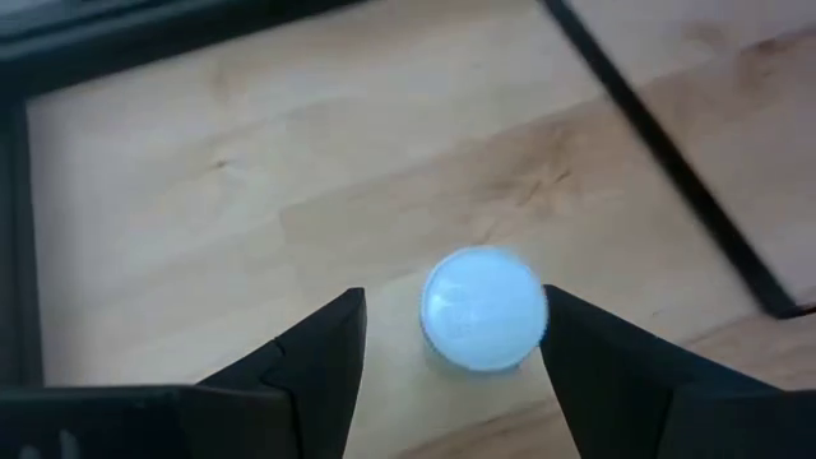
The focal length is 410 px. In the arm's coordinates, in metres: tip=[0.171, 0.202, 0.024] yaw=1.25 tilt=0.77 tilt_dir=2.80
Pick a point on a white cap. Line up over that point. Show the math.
White cap: pixel (486, 314)
Spot straight below the gripper: (450, 305)
Error right in the image: about 0.004 m
Error up in the image: about -0.009 m
Image right, in the arm's axes = (cos(yaw), sin(yaw)) = (cos(1.25), sin(1.25)) = (0.315, 0.949)
Image up, in the arm's axes = (-sin(yaw), cos(yaw)) = (-0.949, 0.315)
Move = error right * image right + error up * image up = 0.004 * (0.315, 0.949) + (-0.009) * (-0.949, 0.315) = (0.010, 0.001) m
Goal = tip + move = (0.171, 0.202) + (0.010, 0.001) = (0.181, 0.203) m
Length of the move = sqrt(0.010^2 + 0.001^2) = 0.010 m
Already lined up (within 0.02 m)? 0.010 < 0.02, so yes
